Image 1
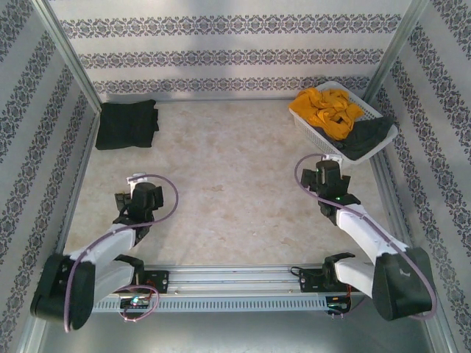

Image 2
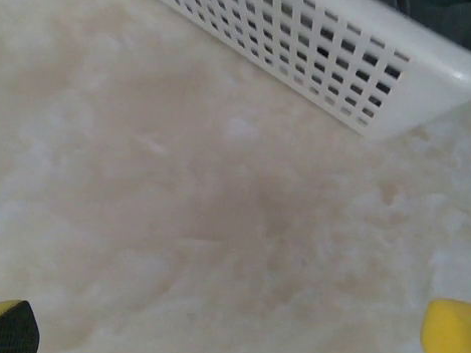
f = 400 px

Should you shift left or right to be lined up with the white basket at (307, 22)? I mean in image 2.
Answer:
right
